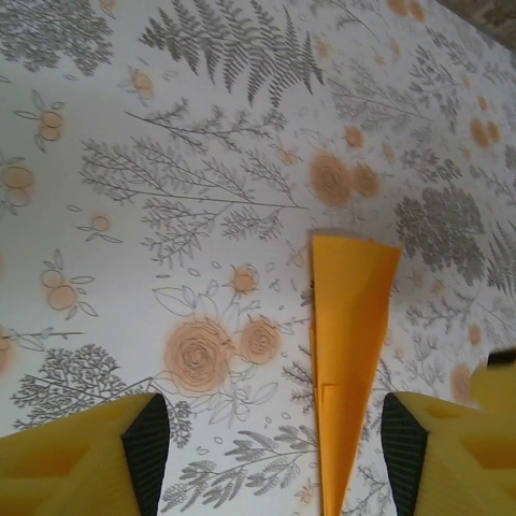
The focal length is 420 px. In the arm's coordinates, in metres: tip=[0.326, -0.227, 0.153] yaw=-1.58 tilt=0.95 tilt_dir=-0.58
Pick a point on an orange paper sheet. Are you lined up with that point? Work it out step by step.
Orange paper sheet: pixel (355, 269)
Where the gripper would land if lowered vertically: (103, 401)
Error right in the picture ≈ 0.165 m
Error up in the picture ≈ 0.088 m
Picture right, in the arm's axes = (cos(yaw), sin(yaw)) = (cos(-1.58), sin(-1.58)) = (-0.009, -1.000)
Picture up, in the arm's axes = (-sin(yaw), cos(yaw)) = (1.000, -0.009)
Move = error right × picture right + error up × picture up = 0.165 × (-0.009, -1.000) + 0.088 × (1.000, -0.009) = (0.087, -0.166) m
Target = tip + move = (0.326, -0.227) + (0.087, -0.166) = (0.413, -0.393) m
Distance to move = √(0.087² + (-0.166)²) = 0.187 m
Lined up (within 0.02 m)? 0.187 ≥ 0.02, so no
